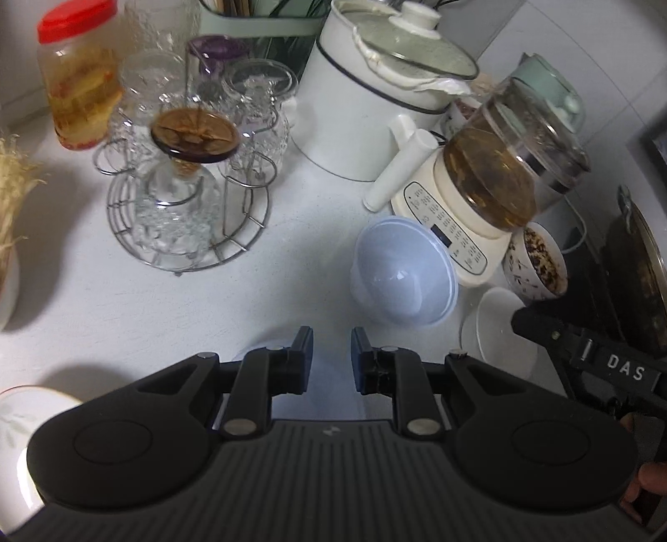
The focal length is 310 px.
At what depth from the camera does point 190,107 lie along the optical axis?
170mm

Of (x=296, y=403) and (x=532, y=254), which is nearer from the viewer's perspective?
(x=296, y=403)

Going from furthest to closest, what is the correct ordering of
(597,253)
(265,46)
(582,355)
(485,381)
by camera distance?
1. (597,253)
2. (265,46)
3. (582,355)
4. (485,381)

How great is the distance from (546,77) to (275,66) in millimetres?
567

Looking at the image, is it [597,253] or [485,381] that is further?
[597,253]

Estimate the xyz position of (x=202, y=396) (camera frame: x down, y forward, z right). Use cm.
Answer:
(3.6, 7.4, -3.5)

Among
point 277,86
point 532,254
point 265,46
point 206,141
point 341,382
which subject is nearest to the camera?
point 206,141

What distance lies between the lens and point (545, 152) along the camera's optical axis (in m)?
0.25

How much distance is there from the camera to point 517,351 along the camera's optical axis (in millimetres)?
315

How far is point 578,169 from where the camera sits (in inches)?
10.13

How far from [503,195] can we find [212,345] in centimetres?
34.0

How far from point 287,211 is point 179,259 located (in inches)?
4.85

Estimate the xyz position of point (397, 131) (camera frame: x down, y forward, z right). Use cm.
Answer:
(-12.6, 28.0, 6.3)

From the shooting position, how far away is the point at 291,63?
0.34m

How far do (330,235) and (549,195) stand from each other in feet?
0.85

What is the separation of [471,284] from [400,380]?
0.29 m

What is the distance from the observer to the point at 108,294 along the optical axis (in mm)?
218

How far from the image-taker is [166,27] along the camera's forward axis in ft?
0.68

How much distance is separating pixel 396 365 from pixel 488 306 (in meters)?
0.27

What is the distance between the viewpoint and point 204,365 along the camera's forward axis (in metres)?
0.09

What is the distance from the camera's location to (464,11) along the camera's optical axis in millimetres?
497

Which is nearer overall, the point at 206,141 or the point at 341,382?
the point at 206,141

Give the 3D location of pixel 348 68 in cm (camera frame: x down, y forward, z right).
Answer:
(-18.0, 25.0, 1.5)
